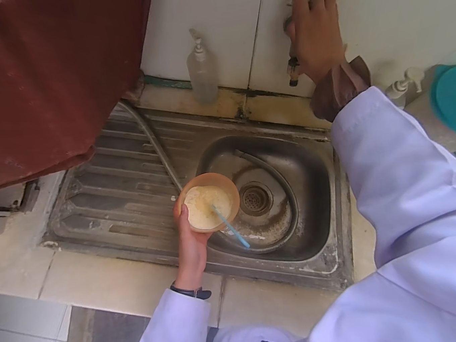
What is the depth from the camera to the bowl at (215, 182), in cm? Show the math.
Opposite edges: (174, 206), (239, 206)
Physical size parallel to the image plane ≈ 13.8 cm
Size in pixels = 239 - 174 = 65 px
Focal length ≈ 200 px
Depth = focal length × physical size / size in pixels = 200 × 13.8 / 65 = 42.5 cm
